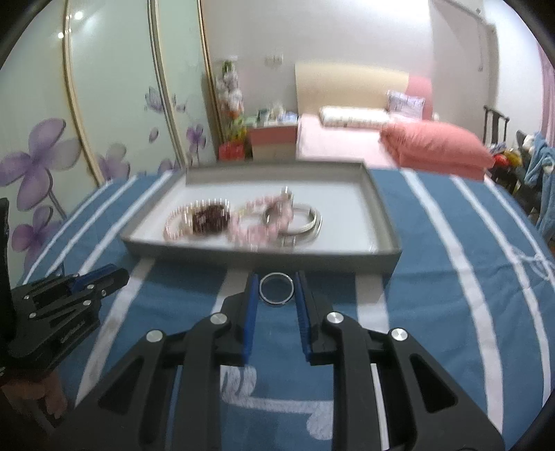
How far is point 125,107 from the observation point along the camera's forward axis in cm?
86.6

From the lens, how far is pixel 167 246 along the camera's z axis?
0.21 m

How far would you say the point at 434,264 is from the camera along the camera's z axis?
18.8 centimetres

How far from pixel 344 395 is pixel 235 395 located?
0.12m

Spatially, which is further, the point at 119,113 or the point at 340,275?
the point at 119,113

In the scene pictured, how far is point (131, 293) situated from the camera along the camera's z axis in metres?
0.20

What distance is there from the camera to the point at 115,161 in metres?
0.88

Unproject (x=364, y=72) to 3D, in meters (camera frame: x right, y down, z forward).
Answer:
(0.853, -1.488, 1.532)

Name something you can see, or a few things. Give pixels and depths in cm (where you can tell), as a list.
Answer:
- tray (264,255): 19.1 cm
- silver ring (276,293)

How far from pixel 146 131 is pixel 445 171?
5.982 feet

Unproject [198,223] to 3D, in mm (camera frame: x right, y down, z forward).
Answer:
(-99, -3, 258)

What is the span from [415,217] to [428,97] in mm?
2298

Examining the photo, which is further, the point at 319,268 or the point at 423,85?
the point at 423,85

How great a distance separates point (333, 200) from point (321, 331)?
0.24m

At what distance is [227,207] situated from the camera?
29.0 cm

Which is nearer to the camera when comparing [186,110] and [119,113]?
[119,113]

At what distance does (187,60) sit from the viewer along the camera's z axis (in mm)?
1328

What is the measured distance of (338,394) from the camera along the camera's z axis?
46 millimetres
